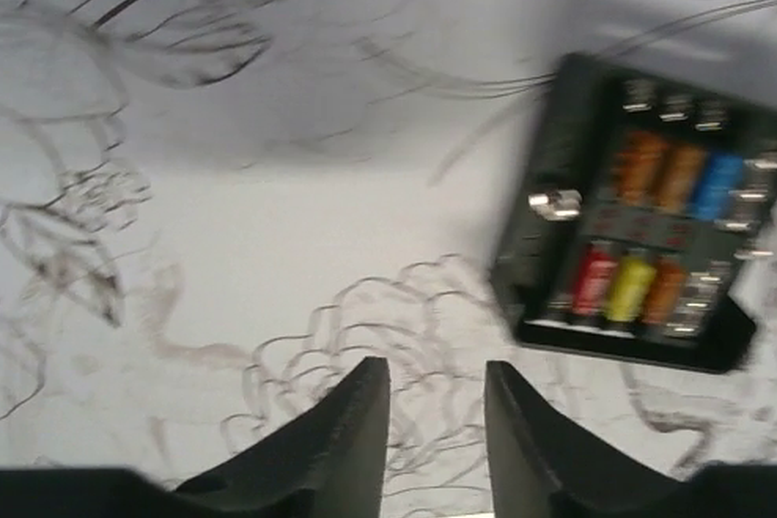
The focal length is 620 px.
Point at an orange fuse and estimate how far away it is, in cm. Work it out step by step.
Location: (637, 161)
Edge pixels: (621, 197), (652, 132)
Size in the image = √((652 − 621)² + (197 − 132)²) = 72 px
True size ≈ 2.0 cm
Depth = focal length × true size ÷ size in the image = 620 × 2.0 ÷ 72 = 17.2 cm
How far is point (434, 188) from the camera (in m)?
0.198
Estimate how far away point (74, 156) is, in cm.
17.7
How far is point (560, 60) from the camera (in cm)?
18.3
